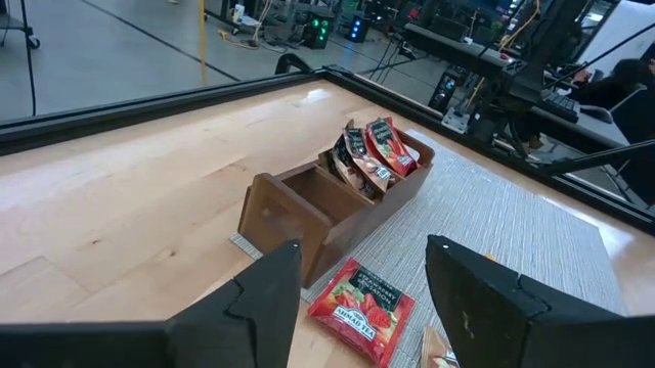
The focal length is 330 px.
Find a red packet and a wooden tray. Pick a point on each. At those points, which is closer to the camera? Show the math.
Red packet: pixel (358, 304), depth ≈ 25.5 cm
Wooden tray: pixel (338, 199), depth ≈ 30.6 cm
Comparison: 25.5 < 30.6
Answer: red packet
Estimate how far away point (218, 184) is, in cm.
32.8
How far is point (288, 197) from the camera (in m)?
0.24
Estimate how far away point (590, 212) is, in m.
0.61
